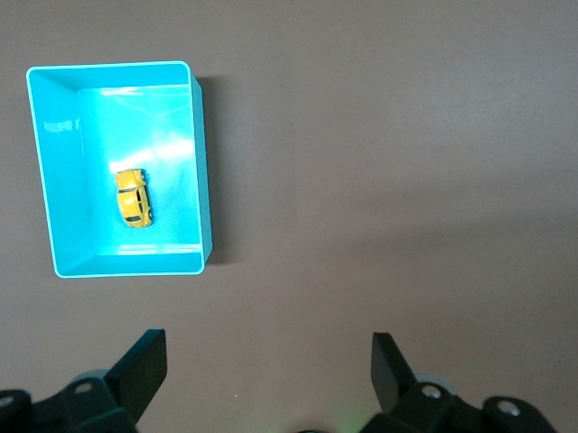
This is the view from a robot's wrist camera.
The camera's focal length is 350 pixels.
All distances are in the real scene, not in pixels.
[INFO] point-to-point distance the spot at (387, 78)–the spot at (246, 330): 53 centimetres
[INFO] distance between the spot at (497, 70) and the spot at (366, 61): 23 centimetres
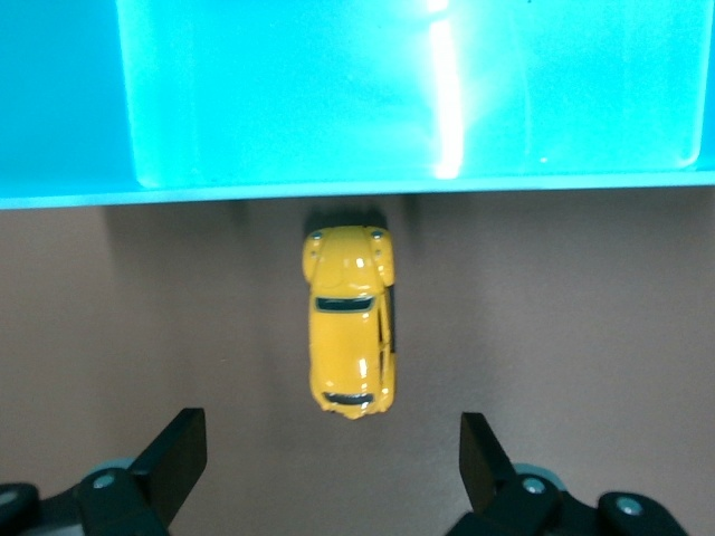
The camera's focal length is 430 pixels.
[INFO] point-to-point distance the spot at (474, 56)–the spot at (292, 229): 13 centimetres
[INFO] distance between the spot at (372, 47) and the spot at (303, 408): 21 centimetres
